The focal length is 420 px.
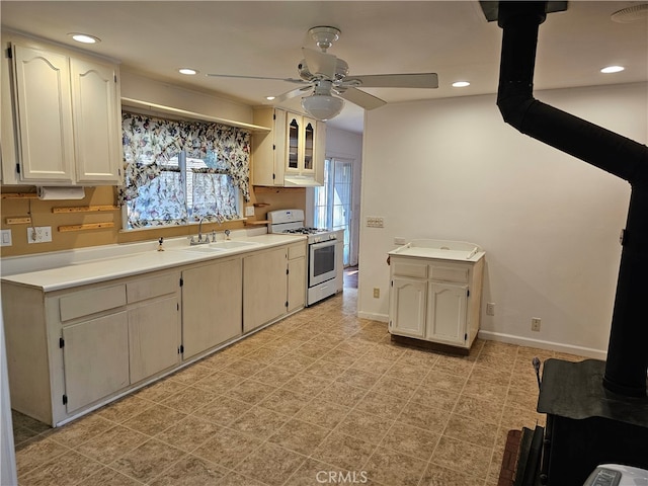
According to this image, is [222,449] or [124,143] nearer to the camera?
[222,449]

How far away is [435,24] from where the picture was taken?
7.60ft

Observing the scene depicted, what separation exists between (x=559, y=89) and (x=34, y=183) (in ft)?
13.9

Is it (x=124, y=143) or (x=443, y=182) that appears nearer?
(x=124, y=143)

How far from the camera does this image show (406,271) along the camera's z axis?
398 cm

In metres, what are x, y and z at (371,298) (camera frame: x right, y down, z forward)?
(0.55, 0.64, 4.91)

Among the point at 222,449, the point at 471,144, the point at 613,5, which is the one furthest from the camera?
the point at 471,144

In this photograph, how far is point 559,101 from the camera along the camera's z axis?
3.82 meters

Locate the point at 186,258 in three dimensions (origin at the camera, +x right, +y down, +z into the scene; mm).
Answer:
(-1114, 127, 3438)

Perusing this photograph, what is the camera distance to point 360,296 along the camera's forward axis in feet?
16.3

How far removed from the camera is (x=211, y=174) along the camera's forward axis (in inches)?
175

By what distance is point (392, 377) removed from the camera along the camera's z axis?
135 inches

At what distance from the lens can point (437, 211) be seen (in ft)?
14.7

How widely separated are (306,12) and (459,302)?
2690mm

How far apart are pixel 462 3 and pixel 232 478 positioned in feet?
8.69

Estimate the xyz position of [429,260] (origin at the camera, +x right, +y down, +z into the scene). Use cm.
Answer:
(97, 16, 387)

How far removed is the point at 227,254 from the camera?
12.4 ft

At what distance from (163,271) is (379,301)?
8.34ft

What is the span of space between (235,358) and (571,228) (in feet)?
10.7

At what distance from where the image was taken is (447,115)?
4.31 m

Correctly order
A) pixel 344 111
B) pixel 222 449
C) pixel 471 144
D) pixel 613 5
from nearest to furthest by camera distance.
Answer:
pixel 613 5
pixel 222 449
pixel 471 144
pixel 344 111

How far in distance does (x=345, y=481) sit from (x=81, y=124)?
9.21ft
